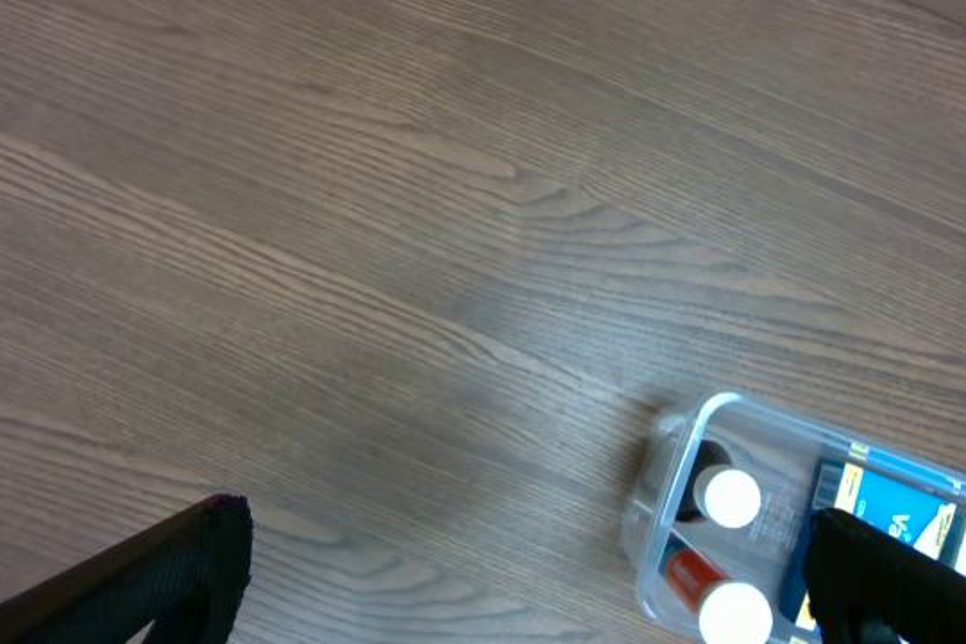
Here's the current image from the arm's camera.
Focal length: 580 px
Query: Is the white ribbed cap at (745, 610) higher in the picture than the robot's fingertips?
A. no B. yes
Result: A.
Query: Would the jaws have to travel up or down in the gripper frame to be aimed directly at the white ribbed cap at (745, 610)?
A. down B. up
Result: A.
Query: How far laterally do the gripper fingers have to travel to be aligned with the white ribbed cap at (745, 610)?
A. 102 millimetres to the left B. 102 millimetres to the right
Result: B.
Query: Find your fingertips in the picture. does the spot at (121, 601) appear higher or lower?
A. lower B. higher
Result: A.
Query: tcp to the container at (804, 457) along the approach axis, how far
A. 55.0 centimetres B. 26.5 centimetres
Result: B.
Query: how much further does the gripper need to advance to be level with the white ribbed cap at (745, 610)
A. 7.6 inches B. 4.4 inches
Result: B.
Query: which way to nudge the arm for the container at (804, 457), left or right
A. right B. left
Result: A.
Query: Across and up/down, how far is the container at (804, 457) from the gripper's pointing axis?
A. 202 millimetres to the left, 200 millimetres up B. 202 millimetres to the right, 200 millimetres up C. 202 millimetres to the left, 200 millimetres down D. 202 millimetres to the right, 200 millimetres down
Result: D.
